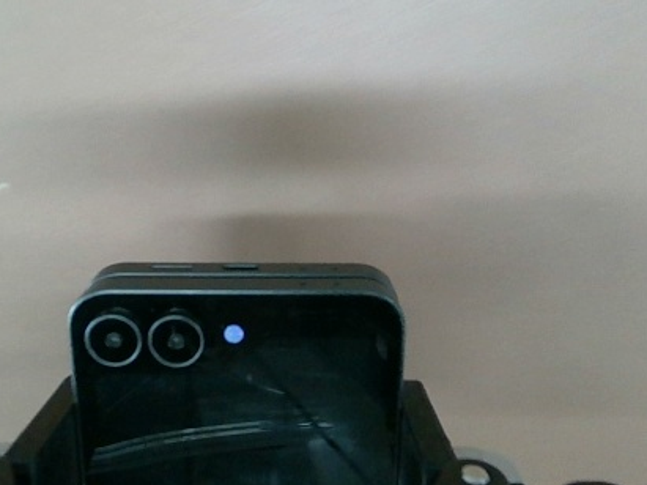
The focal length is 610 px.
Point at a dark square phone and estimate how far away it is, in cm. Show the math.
Location: (236, 385)
Endpoints: (77, 403), (399, 403)
Apparent size = 399 - 77 = 322 px
Actual size ≈ 6.9 cm
Distance = focal length · actual size / apparent size = 610 · 6.9 / 322 = 13.1 cm
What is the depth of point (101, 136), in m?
0.230
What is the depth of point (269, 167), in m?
0.227
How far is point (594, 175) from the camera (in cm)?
21.9
